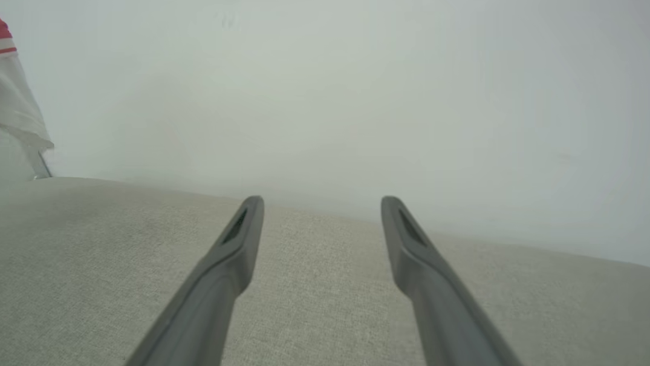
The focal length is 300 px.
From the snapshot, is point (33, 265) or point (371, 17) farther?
point (371, 17)

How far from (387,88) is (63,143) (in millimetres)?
834

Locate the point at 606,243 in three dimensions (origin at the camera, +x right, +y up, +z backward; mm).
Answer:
(489, -105, -501)

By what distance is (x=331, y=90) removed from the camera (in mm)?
504

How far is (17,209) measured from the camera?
42.3 centimetres

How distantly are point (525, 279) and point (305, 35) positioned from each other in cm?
45.4

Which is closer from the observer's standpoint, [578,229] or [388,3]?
[388,3]

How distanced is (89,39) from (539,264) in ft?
2.862

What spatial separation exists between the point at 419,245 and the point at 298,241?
0.949ft

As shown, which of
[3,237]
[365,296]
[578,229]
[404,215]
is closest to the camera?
[404,215]

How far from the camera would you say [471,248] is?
1.204 feet

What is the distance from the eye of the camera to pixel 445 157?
1.661 feet

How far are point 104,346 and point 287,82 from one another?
1.446 ft

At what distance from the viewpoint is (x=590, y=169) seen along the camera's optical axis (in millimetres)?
458

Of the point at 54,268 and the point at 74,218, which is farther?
the point at 74,218

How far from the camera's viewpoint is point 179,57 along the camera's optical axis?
548 millimetres

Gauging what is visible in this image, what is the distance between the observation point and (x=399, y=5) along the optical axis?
0.430m

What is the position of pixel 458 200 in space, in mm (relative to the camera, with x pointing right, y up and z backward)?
(240, -31, -534)

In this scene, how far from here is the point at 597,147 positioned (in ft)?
1.453

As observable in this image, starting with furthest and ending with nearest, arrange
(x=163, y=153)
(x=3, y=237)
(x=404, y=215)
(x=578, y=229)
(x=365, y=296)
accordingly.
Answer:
1. (x=163, y=153)
2. (x=578, y=229)
3. (x=3, y=237)
4. (x=365, y=296)
5. (x=404, y=215)

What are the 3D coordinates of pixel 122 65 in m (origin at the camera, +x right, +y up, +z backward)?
(-0.418, 0.244, -0.588)

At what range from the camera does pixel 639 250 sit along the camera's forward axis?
1.610ft

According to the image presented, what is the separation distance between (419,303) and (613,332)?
1.041ft
